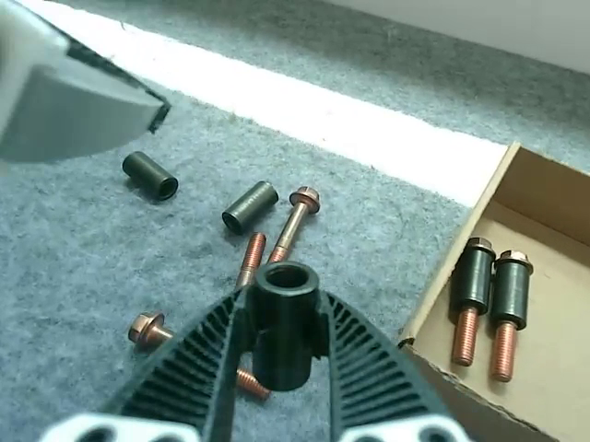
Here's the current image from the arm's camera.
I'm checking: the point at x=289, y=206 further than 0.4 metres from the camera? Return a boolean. false
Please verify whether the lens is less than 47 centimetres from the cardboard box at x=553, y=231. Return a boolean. true
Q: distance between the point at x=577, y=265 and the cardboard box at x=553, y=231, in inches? It's about 1.0 inches.
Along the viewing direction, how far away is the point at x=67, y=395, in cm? Its depth is about 19.4 centimetres.
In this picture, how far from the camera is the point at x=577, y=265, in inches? Depth: 10.2 inches.
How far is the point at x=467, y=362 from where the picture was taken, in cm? Maybe 20.7 centimetres.
